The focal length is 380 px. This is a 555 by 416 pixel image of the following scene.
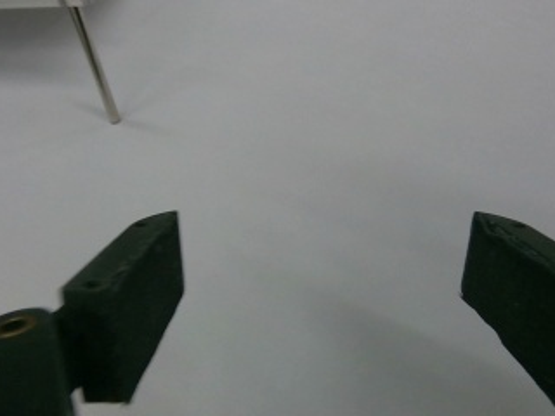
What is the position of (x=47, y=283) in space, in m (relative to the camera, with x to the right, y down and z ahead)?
(-0.095, 0.031, 0.158)

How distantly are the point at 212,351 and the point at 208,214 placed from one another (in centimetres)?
6.3

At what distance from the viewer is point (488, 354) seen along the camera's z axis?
0.411 feet

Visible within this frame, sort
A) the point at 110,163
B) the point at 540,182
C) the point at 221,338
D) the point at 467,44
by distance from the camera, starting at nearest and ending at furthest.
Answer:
the point at 221,338
the point at 540,182
the point at 110,163
the point at 467,44

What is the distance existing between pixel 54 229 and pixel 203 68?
0.137 metres

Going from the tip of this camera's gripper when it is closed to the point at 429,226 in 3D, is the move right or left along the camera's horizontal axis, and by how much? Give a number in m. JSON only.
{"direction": "right", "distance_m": 0.053}

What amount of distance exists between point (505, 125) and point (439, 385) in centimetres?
14.2

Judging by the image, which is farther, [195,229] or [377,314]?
[195,229]

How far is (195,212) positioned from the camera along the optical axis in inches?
6.87

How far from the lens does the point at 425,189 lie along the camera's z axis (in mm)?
172

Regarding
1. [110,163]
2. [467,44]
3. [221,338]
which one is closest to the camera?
[221,338]

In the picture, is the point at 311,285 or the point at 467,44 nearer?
the point at 311,285

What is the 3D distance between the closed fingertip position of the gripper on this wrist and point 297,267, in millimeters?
43

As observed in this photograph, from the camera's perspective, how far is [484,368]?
0.123 metres

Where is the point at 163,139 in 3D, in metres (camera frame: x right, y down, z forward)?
(-0.062, -0.038, 0.208)

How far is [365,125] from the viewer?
0.202 metres

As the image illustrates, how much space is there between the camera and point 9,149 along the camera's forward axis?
8.42 inches

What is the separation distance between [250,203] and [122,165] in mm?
75

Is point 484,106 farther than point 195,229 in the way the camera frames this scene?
Yes

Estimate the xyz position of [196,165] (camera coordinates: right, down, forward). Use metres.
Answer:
(-0.041, -0.022, 0.193)

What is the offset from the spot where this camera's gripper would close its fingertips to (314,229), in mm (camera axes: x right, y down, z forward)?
(4, 1, 51)

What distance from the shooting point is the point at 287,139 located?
20.0 centimetres

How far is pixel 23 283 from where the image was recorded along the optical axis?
0.521 ft

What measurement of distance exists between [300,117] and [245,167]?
47 millimetres

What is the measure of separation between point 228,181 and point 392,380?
113mm

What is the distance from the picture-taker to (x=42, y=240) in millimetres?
172

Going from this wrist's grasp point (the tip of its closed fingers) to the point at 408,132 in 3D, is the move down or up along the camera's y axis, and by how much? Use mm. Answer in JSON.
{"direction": "up", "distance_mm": 48}
